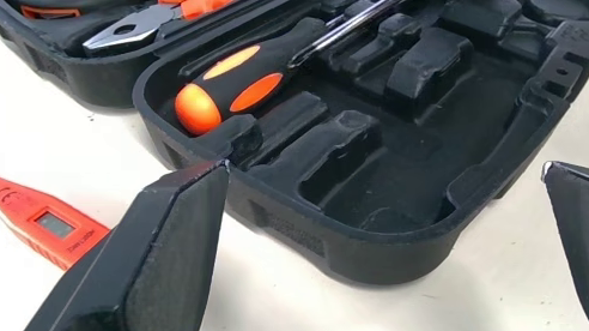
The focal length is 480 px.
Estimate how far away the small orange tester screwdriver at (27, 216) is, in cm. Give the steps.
True size ≈ 1.5 cm
Edge pixels: (17, 235), (42, 193)
Size in pixels = √((42 − 17)² + (235 − 193)²) = 49 px
Depth = focal length × true size ÷ size in pixels = 480 × 1.5 ÷ 49 = 14.7 cm
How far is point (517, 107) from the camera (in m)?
0.19
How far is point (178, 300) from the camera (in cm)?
7.3
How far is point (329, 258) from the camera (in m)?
0.14
